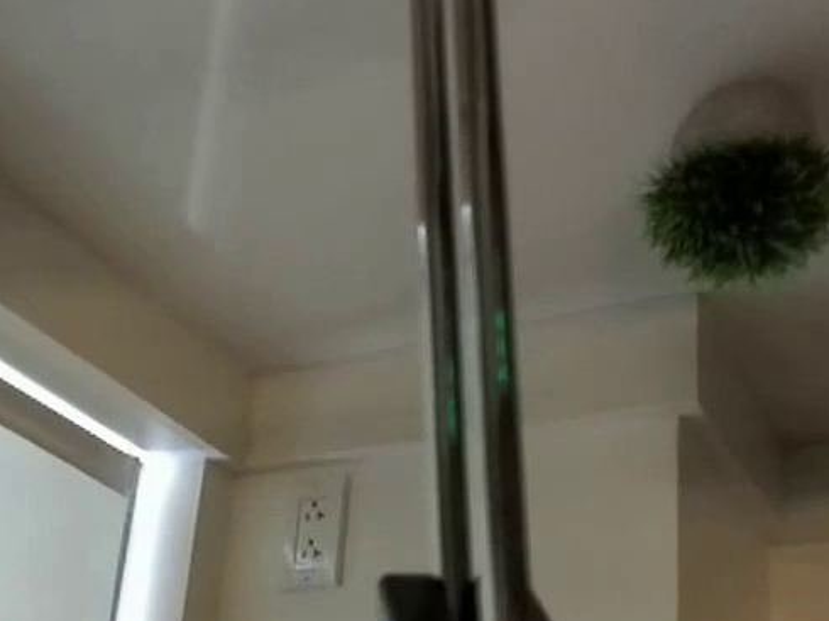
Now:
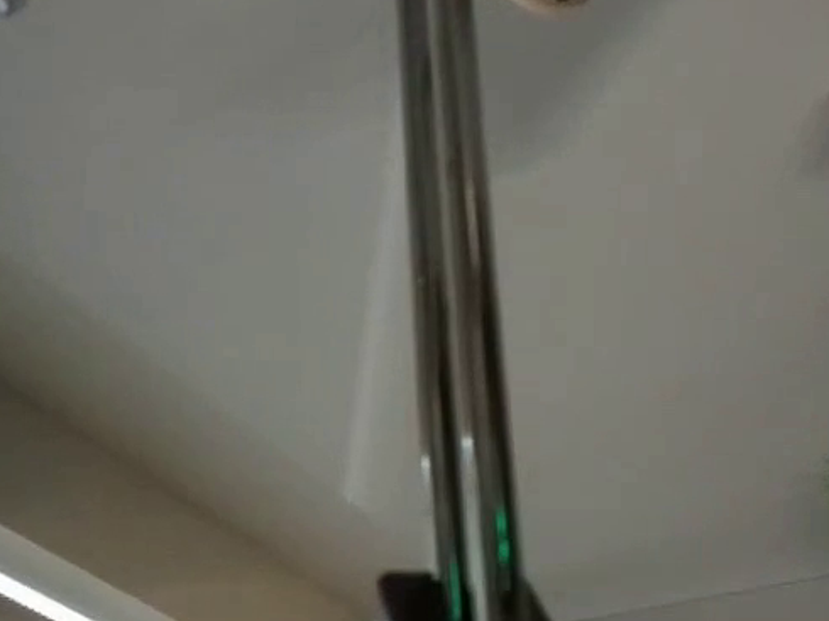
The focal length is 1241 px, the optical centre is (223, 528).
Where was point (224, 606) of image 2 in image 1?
[81, 320]
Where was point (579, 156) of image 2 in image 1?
out of view
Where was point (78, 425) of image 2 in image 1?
out of view
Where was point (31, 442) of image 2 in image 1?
out of view
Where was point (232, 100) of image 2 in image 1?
out of view
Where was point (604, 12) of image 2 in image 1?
out of view
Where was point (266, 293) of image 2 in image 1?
out of view
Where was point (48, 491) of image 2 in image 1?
out of view
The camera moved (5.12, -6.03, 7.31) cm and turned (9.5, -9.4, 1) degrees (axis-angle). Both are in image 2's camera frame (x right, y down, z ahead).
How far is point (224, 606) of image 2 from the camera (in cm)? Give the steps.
In image 1: (81, 320)
Lens distortion: small
Corrected for the turn = (81, 320) rotated by (-9.5, 9.4, -1) degrees = (285, 529)
Shift in y = 529 − 606 = -77 px
Pixels from centre = 529 − 528 = 1 px
Depth = (focal length × move down − pixels from centre × move ahead) / shift = (1241 × (-6.03) − 1 × 7.31) / (-77) = (-7483.23 − 7.31) / (-77) = -7490.54 / (-77) = 97.3 cm
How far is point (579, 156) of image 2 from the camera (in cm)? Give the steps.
In image 1: out of view, so can't triangulate
Depth ≈ 60.2 cm
